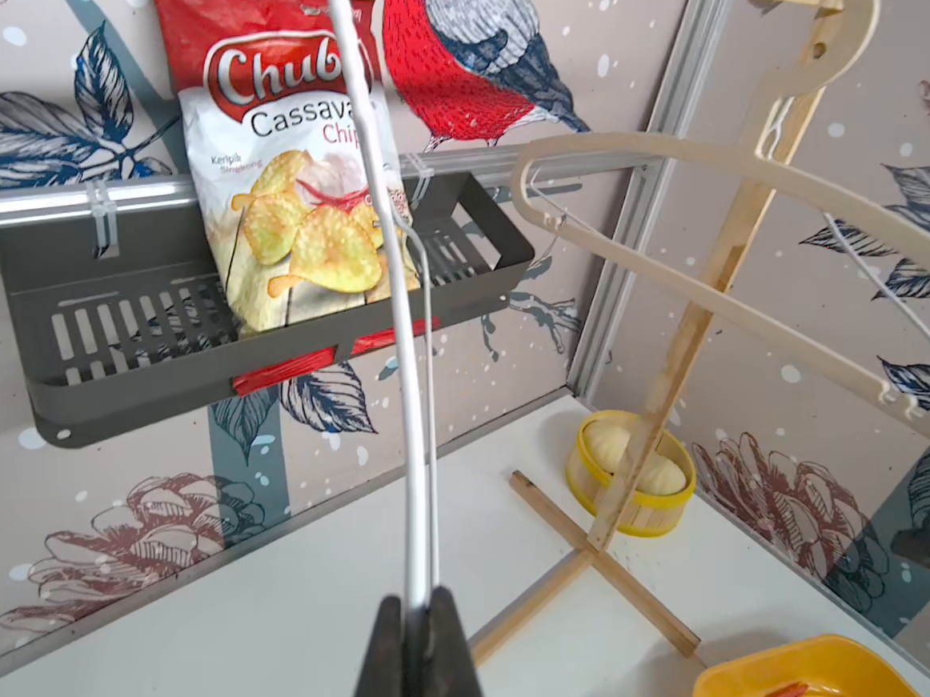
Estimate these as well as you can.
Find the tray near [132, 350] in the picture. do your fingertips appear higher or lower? Lower
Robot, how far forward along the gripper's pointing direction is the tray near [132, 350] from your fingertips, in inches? 9.9 inches
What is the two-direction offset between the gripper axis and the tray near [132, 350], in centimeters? Left 18.3 centimeters, then down 9.8 centimeters
